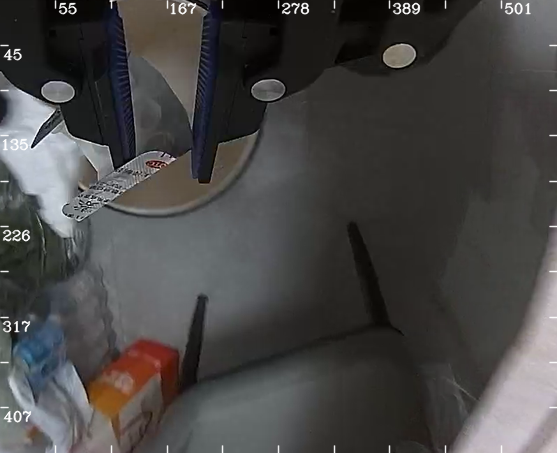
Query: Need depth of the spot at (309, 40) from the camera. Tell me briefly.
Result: It's roughly 7.0 cm from the lens.
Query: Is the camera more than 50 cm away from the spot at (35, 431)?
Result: yes
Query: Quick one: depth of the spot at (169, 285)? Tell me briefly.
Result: Depth: 96.0 cm.
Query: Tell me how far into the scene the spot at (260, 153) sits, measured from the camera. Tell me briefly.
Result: That's 84.9 cm.
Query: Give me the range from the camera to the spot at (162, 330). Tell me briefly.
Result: The camera is 100.7 cm from the spot at (162, 330).
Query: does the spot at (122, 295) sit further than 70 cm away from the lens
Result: yes
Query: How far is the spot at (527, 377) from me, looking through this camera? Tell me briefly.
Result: Roughly 12.8 cm from the viewpoint.
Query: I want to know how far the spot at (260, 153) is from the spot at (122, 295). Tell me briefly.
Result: Best guess: 47.8 cm.
